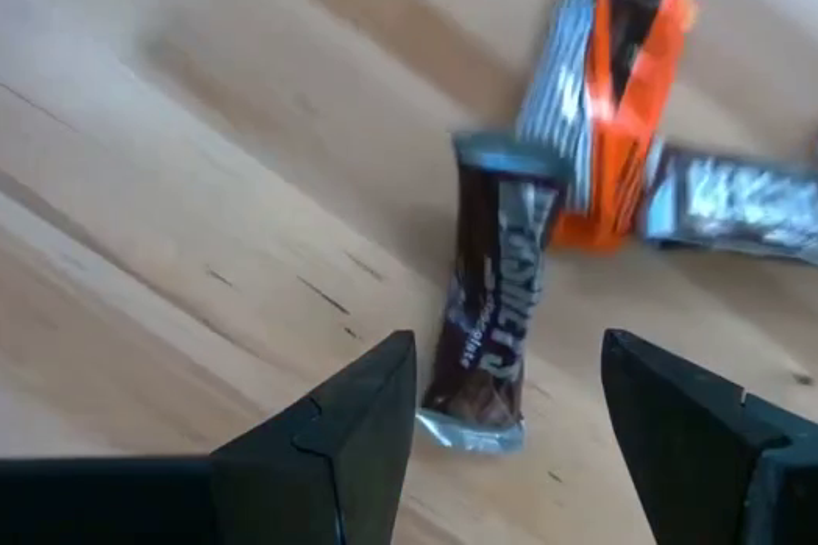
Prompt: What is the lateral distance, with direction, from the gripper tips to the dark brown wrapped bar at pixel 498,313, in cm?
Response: left 0.3 cm

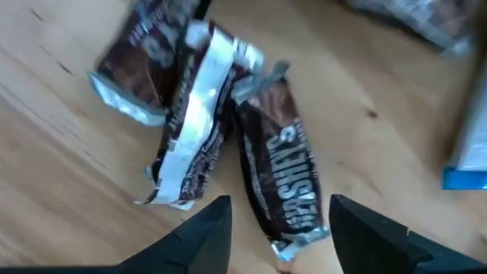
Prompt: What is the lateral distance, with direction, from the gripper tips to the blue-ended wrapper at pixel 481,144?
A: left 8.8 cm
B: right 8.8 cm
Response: B

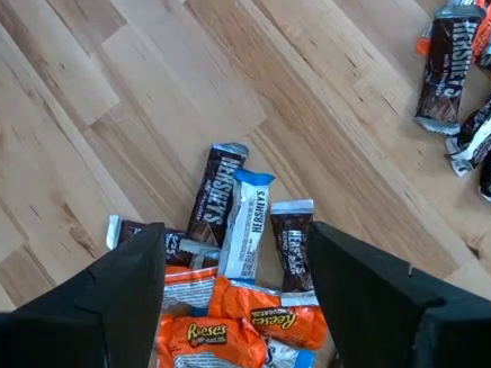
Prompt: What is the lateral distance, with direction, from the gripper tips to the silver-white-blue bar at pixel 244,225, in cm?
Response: right 1.6 cm

